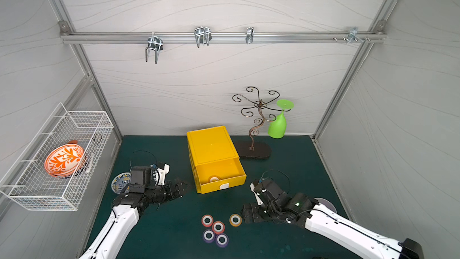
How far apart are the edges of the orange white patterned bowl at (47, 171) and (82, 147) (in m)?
0.12
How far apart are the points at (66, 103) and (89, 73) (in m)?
0.21
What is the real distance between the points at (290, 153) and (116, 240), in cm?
97.2
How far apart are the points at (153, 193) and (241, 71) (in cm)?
67.3
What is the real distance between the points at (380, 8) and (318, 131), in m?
0.61
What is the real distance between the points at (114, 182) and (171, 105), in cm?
47.8
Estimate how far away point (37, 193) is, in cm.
63.5
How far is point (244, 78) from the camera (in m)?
1.00
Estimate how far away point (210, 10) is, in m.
0.77
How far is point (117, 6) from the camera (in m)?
0.77
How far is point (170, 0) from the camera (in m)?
0.75
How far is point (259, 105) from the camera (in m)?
0.93
